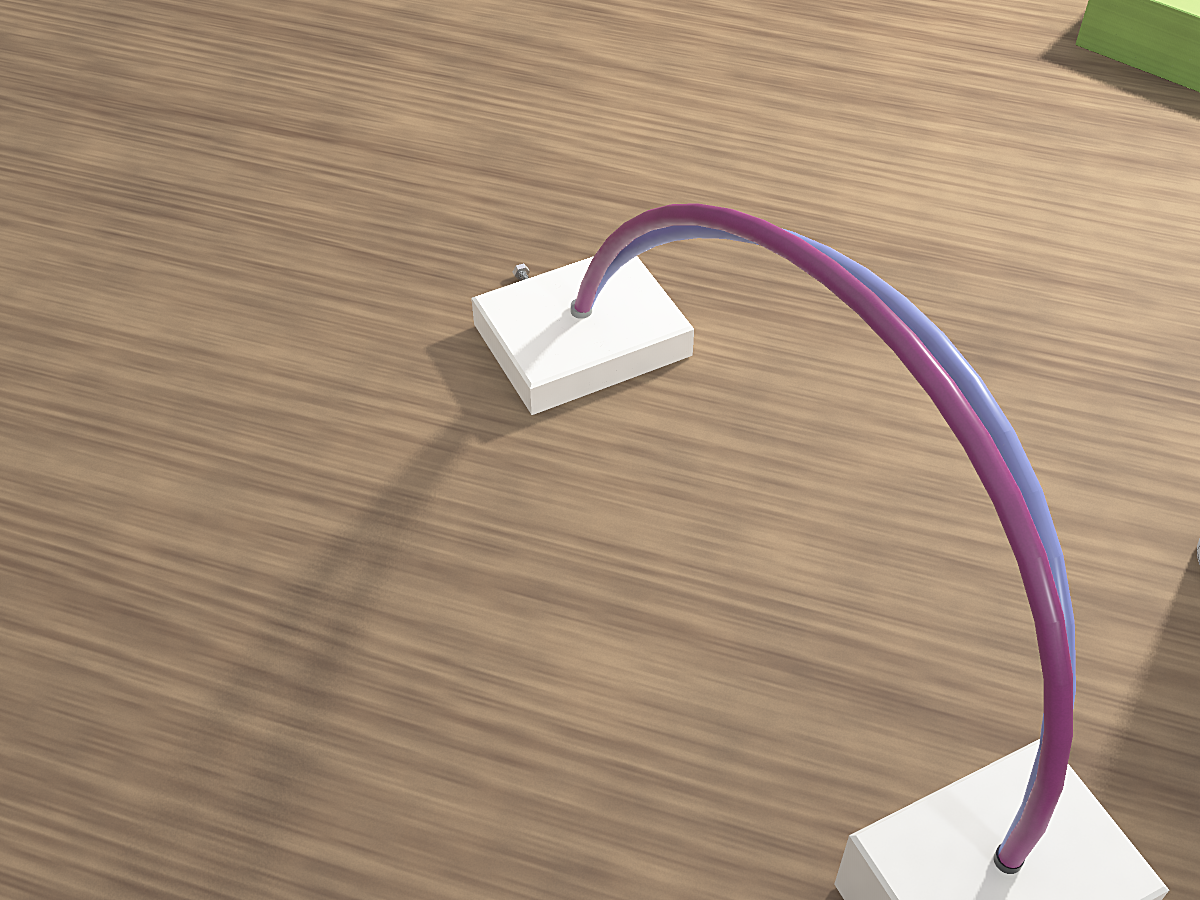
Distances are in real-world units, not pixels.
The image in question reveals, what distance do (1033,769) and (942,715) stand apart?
0.155 metres

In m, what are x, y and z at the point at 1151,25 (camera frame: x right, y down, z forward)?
(0.416, -0.320, 1.031)

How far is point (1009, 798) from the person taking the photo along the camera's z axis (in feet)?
1.980

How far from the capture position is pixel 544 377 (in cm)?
81.2

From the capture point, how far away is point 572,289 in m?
0.861

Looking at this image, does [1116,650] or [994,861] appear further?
[1116,650]

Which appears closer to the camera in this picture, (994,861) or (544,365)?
(994,861)

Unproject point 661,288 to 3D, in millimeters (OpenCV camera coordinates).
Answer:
(39, -102, 863)

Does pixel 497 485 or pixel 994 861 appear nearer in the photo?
pixel 994 861

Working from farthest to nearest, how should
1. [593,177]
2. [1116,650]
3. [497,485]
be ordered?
[593,177] → [497,485] → [1116,650]

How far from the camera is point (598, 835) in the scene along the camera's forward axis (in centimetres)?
65.3

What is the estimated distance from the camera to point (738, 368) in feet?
2.799

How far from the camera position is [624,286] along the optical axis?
863 millimetres

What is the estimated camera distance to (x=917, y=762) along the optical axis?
2.220 ft

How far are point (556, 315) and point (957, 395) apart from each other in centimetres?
38.8

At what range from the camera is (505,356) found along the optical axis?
83.4 centimetres

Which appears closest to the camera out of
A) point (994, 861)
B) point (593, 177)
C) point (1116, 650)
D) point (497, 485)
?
point (994, 861)

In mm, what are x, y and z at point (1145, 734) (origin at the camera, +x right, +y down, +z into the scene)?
(274, 143, 686)

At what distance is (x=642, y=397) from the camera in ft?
2.748

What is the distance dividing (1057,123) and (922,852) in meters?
0.629

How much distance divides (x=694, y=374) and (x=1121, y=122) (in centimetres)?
41.7

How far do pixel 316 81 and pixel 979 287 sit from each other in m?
0.525

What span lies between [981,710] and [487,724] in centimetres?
25.1
